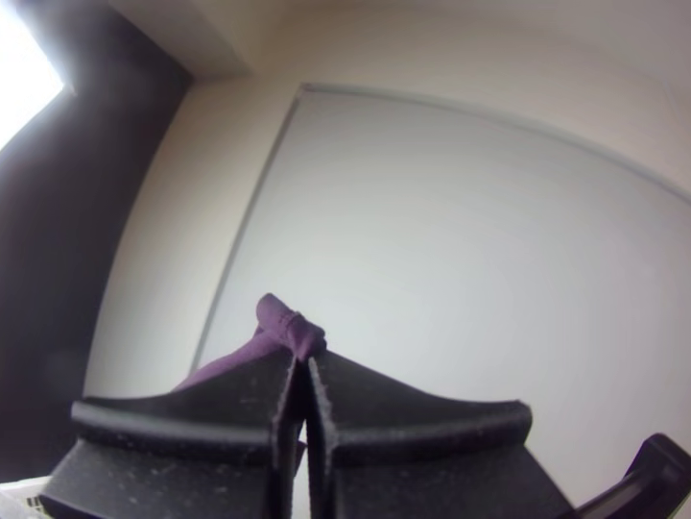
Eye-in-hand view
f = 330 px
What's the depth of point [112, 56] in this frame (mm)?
783 millimetres
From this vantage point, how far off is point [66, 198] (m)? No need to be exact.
0.81 metres
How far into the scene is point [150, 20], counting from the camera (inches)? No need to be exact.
31 inches
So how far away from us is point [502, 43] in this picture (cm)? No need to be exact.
84 centimetres
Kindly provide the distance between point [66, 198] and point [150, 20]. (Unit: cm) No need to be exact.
70 centimetres
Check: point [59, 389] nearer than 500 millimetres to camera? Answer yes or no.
No
